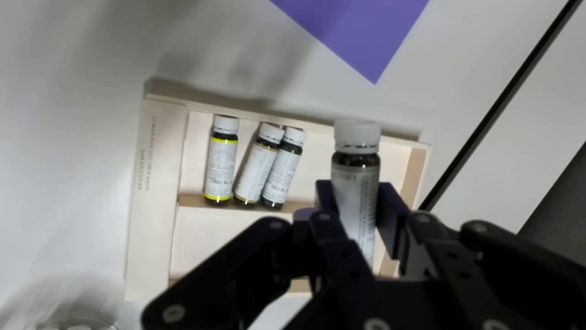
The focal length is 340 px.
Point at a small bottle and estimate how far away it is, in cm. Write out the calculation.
Position in the image: (356, 172)
Endpoints: (333, 192), (377, 195)
Size in the image = sqrt((377 - 333)^2 + (195 - 192)^2) = 44 px
Actual size ≈ 2.1 cm
Distance = focal length * actual size / size in the image = 340 * 2.1 / 44 = 16.2 cm
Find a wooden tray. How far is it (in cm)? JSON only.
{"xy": [153, 201], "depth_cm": 28.2}
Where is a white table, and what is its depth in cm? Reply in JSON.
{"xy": [78, 137], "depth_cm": 27.8}
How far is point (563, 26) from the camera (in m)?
0.41
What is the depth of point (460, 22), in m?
0.36
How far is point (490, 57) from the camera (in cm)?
38.7
